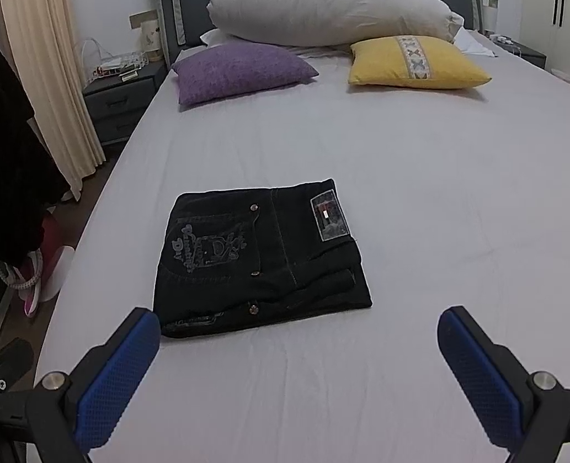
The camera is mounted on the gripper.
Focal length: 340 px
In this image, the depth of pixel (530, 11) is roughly 5.6 ft.
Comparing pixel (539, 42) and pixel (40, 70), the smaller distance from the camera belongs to pixel (40, 70).
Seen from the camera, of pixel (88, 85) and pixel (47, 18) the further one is pixel (88, 85).
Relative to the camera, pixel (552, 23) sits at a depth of 5.2 ft.
